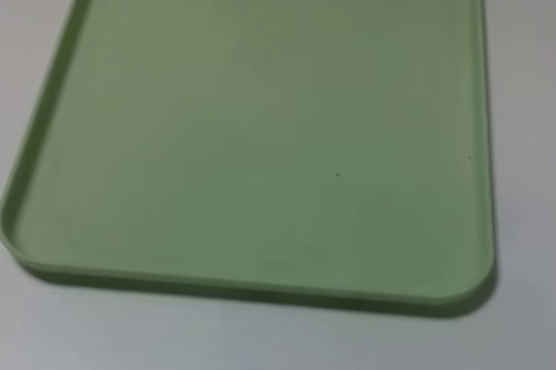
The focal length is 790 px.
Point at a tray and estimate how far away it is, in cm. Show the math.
Pixel: (253, 140)
Edge pixels: (22, 149), (488, 149)
Size in the image = 488 - 22 = 466 px
Actual size ≈ 27.4 cm
Depth = focal length * actual size / size in the image = 790 * 27.4 / 466 = 46.5 cm
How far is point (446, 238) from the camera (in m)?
0.444
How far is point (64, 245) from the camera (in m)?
0.437
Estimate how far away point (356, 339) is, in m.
0.412
